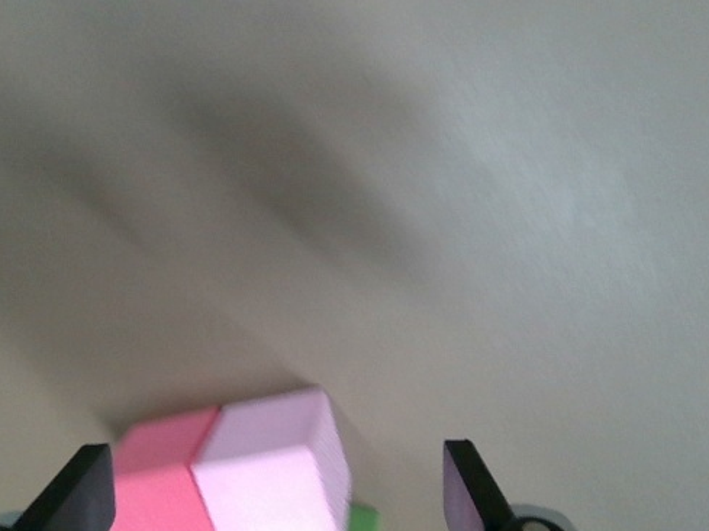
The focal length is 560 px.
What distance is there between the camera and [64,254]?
311 millimetres

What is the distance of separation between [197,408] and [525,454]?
18.9cm

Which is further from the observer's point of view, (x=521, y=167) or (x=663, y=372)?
(x=663, y=372)

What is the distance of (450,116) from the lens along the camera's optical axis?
277 mm

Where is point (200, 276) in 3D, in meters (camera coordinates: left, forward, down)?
(0.086, 0.308, 0.006)

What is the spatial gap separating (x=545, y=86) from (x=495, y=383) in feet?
0.512

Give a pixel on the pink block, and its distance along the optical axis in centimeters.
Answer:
[274,478], 27.5 centimeters

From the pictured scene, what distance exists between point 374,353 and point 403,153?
11.0cm

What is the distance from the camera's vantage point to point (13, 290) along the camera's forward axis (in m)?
0.320

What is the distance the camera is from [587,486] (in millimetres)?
325

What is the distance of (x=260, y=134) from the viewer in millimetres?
286

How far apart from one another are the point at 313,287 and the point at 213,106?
10.9 cm

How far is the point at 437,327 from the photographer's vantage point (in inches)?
12.07

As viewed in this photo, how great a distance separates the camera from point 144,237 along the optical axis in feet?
1.000

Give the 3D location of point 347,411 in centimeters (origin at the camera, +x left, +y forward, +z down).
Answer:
(0.5, 32.4, 8.3)

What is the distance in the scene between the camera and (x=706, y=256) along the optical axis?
28.7cm

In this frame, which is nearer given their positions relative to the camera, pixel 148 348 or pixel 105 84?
pixel 105 84
